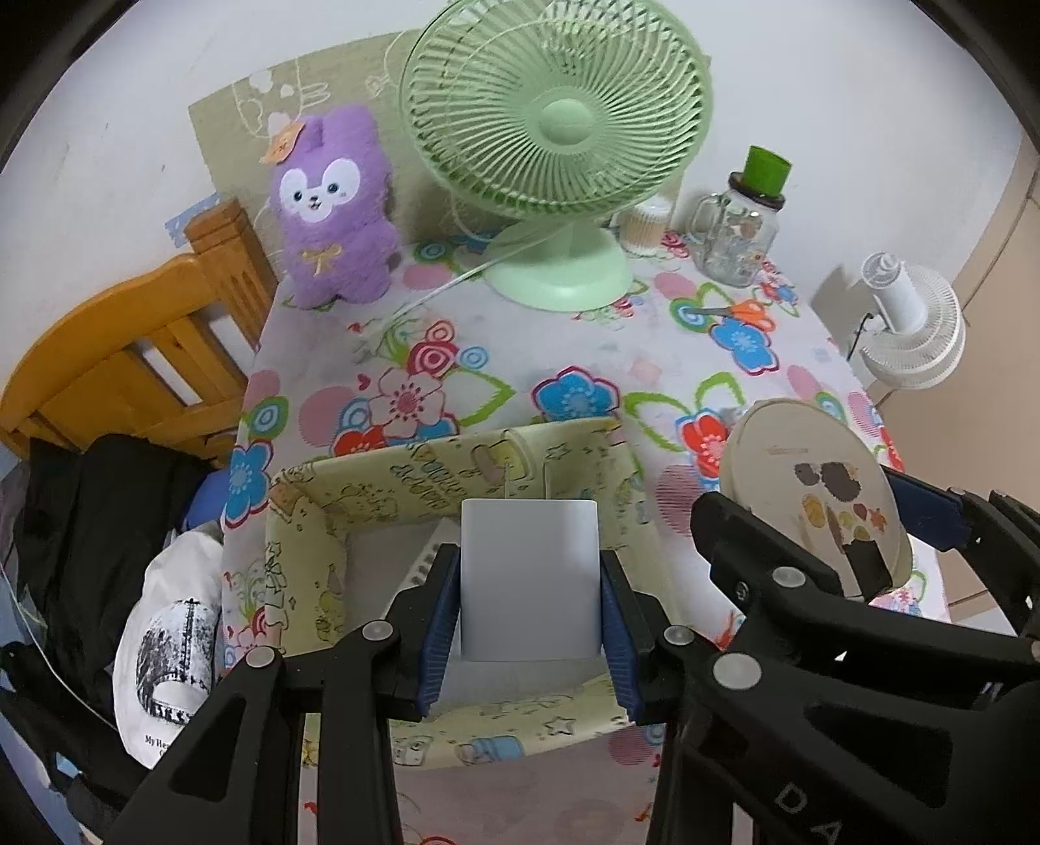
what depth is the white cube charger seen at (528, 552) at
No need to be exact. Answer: 10 cm
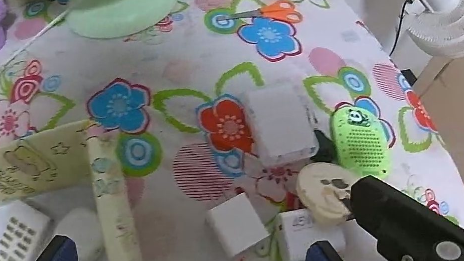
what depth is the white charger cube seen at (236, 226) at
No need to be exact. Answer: 26 cm
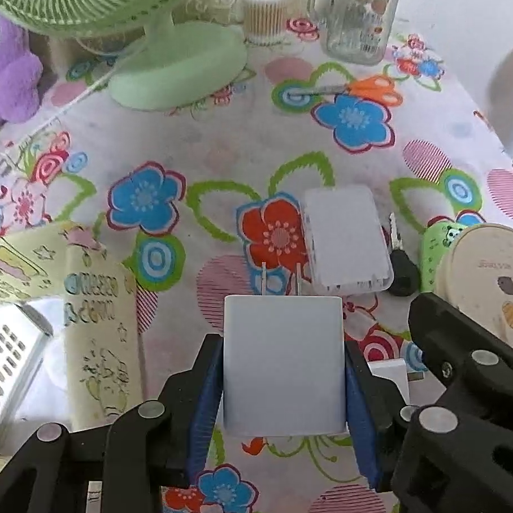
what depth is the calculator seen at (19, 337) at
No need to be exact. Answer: 21 cm
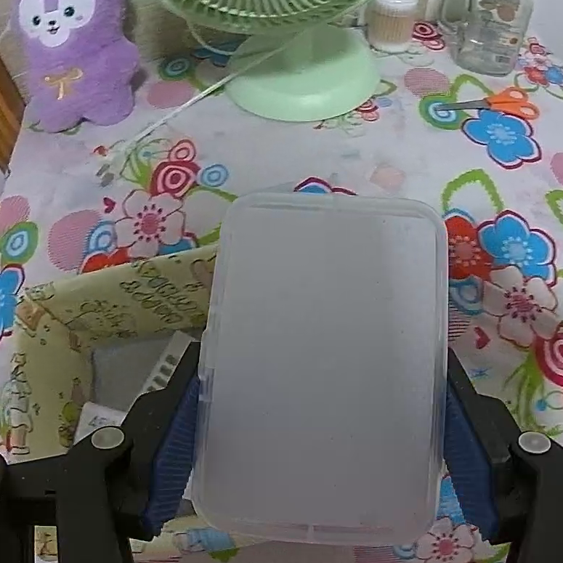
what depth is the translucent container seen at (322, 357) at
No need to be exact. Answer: 10 cm
